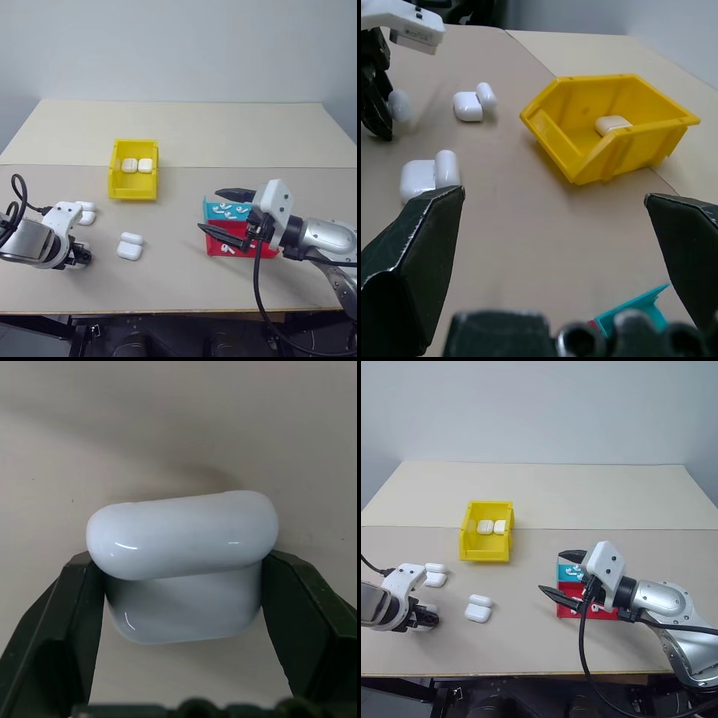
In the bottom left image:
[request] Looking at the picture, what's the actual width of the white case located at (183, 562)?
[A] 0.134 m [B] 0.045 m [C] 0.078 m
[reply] B
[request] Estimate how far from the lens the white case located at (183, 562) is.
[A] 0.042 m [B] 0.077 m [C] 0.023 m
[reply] B
